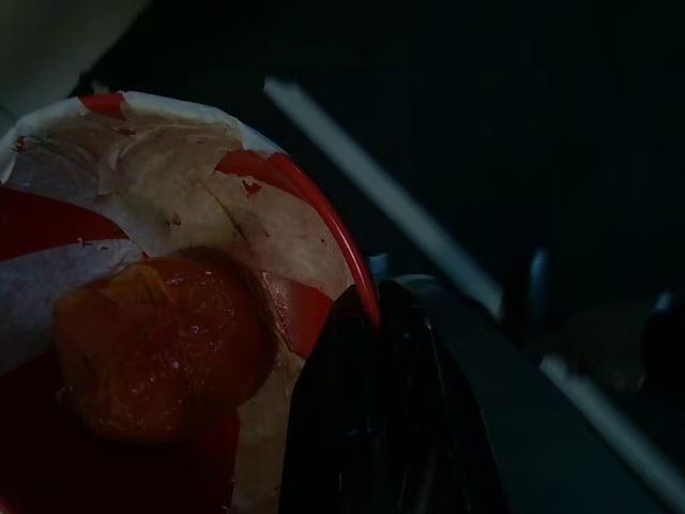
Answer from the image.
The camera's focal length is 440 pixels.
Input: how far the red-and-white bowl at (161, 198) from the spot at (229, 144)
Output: 1.8 inches
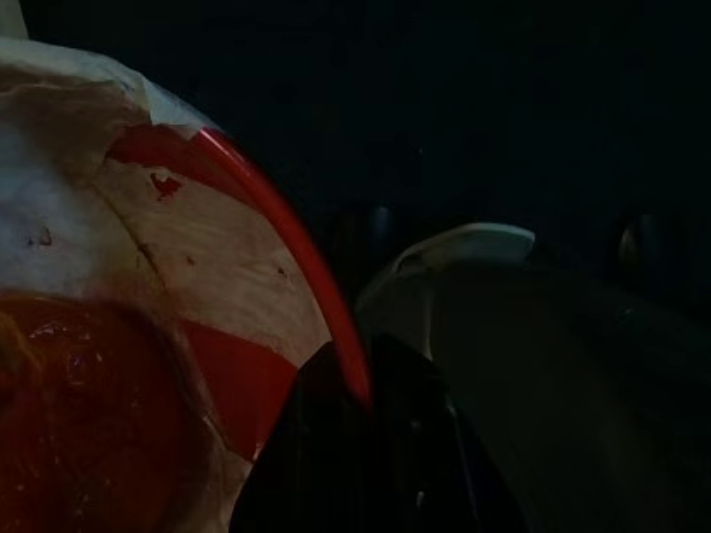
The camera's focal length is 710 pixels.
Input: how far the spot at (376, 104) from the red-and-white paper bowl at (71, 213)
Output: 17.5 inches
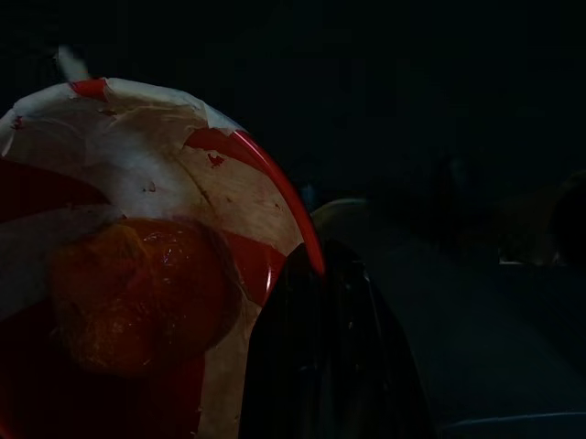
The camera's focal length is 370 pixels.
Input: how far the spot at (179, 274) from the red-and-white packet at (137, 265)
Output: 0.6 inches
